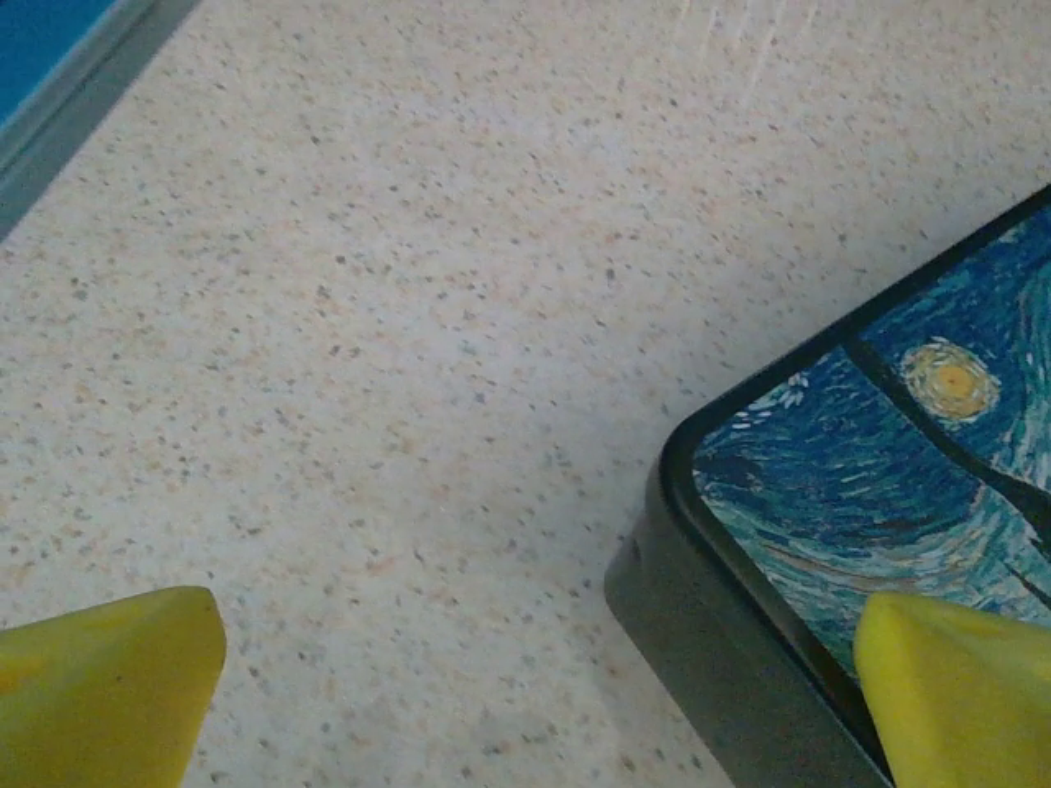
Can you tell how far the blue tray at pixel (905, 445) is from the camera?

11.9 cm

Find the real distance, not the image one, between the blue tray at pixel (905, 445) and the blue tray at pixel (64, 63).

39.0 cm

